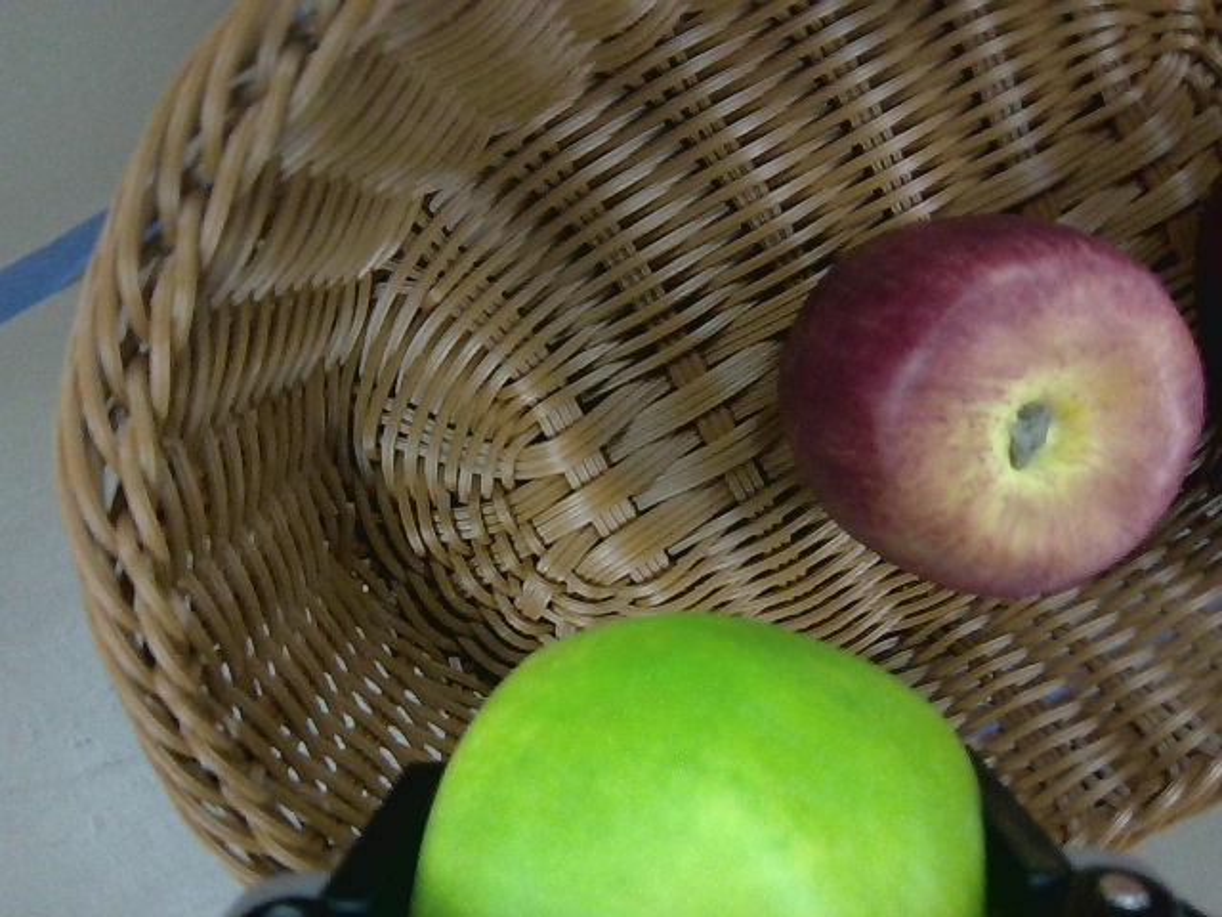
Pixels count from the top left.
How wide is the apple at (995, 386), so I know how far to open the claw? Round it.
8 centimetres.
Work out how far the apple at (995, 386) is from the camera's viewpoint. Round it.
16 centimetres.
